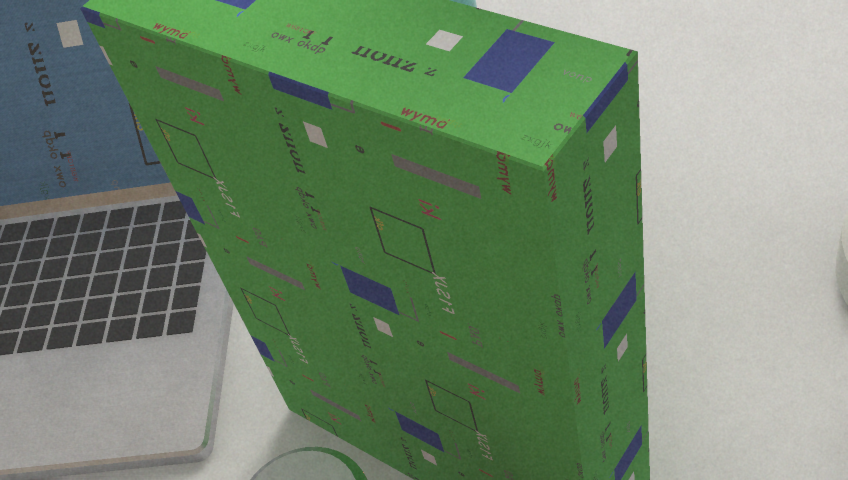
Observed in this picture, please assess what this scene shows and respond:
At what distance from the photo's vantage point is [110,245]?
66.7 cm

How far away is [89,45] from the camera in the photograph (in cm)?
65.5

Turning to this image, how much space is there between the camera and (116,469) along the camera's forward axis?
564 millimetres

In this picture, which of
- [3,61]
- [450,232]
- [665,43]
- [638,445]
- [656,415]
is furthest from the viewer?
[665,43]

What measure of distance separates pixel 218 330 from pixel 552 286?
334 mm

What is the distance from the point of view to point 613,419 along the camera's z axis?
40.9 centimetres

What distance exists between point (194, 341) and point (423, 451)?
180 millimetres

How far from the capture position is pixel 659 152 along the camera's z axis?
0.651 meters

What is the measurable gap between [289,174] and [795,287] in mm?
327

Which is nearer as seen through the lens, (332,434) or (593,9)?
(332,434)

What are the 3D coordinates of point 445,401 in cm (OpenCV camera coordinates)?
(0.9, 6.8, 43.0)

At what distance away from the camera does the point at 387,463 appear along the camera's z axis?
53.7cm

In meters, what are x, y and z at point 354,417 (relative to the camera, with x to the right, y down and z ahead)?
(-0.035, 0.089, 0.515)

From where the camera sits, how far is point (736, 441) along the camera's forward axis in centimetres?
51.3

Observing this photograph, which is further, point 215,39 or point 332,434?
point 332,434

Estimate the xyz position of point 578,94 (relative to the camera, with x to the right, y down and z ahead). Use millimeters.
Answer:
(44, -41, 291)

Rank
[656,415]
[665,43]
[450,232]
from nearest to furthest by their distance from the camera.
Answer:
[450,232] < [656,415] < [665,43]

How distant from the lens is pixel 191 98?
36.8 centimetres

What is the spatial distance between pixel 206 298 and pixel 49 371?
3.95 inches

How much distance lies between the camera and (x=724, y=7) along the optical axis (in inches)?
28.86

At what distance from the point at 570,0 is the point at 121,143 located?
0.344 meters

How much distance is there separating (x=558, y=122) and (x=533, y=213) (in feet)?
0.088
